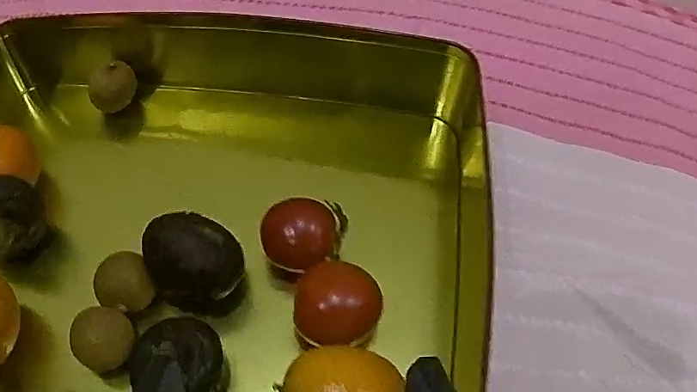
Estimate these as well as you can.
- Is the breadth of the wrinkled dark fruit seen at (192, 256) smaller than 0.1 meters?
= yes
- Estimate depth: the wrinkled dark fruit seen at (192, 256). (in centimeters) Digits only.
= 18.3
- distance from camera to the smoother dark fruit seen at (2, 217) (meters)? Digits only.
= 0.193
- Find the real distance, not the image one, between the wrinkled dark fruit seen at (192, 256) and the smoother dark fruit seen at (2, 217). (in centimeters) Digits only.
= 8.5
